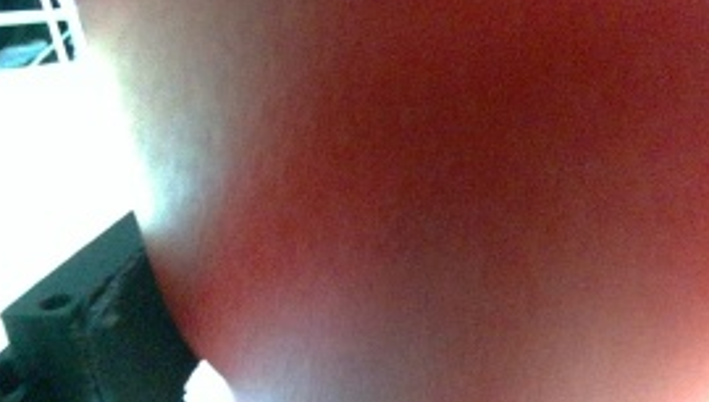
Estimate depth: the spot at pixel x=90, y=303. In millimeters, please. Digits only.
71

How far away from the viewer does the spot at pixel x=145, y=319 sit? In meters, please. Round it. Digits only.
0.08

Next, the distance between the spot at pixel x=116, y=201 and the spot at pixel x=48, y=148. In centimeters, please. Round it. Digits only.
5

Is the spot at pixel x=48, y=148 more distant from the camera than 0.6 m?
Nope.

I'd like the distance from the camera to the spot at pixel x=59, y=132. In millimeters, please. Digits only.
270

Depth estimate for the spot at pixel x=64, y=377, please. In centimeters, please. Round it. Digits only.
7

